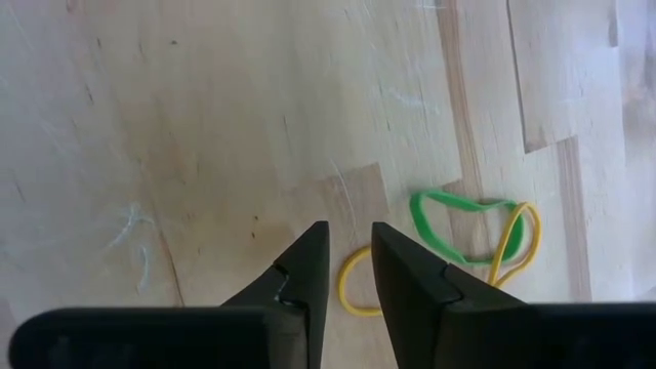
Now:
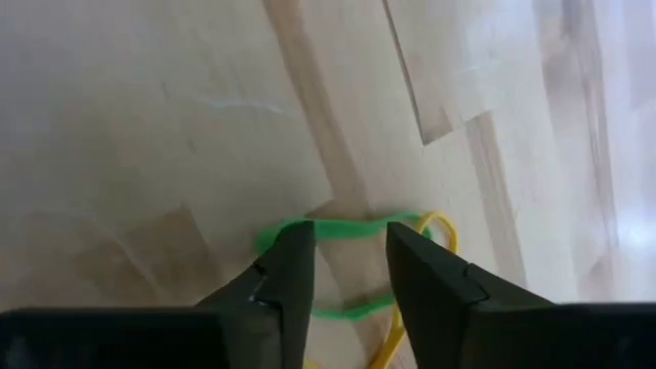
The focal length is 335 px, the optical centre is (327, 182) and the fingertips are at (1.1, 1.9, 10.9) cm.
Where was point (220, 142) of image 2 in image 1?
[403, 127]
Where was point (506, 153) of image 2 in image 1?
[585, 170]
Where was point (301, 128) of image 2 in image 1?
[450, 127]
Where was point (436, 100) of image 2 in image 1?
[537, 121]
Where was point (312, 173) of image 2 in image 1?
[451, 158]
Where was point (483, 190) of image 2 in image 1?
[564, 196]
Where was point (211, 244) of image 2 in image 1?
[387, 194]
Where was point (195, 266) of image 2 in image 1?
[376, 206]
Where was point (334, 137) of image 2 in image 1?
[468, 138]
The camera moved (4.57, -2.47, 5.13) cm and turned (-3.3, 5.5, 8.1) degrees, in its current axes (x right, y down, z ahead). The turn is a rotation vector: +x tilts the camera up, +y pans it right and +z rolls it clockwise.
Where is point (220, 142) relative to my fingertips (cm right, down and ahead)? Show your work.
In image 1: (403, 127)
Lens distortion: small
Without the rotation = (403, 127) rotated by (3.3, -5.5, -8.1) degrees = (361, 100)
Parallax in x = 361 - 220 = 141 px
Pixels from centre = 361 - 327 = 34 px
Depth = (focal length · move right - pixels from centre · move ahead) / parallax = (335 · 4.57 - 34 · 5.13) / 141 = (1530.95 - 174.42) / 141 = 1356.53 / 141 = 9.6 cm
Right of the camera = (x - centre x) · depth / focal length = (220 - 327) · 9.6 / 335 = -3.1 cm
Down from the camera = (y - centre y) · depth / focal length = (142 - 182) · 9.6 / 335 = -1.1 cm
Offset = (right, down, depth) - fingertips = (-3.1, -1.1, 9.6) - (1.1, 1.9, 10.9) = (-4.2, -3.0, -1.3) cm
If I closed now, would that point be between the fingertips? no
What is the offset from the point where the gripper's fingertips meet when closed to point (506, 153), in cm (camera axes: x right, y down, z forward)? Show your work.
In image 1: (585, 170)
Lens distortion: small
Without the rotation = (585, 170) rotated by (3.3, -5.5, -8.1) degrees = (533, 120)
Parallax in y = 120 - 153 = -33 px
Pixels from centre = 120 - 182 = -62 px
Depth = (focal length · move down - pixels from centre · move ahead) / parallax = (335 · (-2.47) - (-62) · 5.13) / (-33) = (-827.45 - (-318.06)) / (-33) = -509.39 / (-33) = 15.4 cm
Right of the camera = (x - centre x) · depth / focal length = (506 - 327) · 15.4 / 335 = 8.2 cm
Down from the camera = (y - centre y) · depth / focal length = (153 - 182) · 15.4 / 335 = -1.3 cm
Offset = (right, down, depth) - fingertips = (8.2, -1.3, 15.4) - (1.1, 1.9, 10.9) = (7.1, -3.2, 4.5) cm
If I closed now, would that point be between the fingertips? no
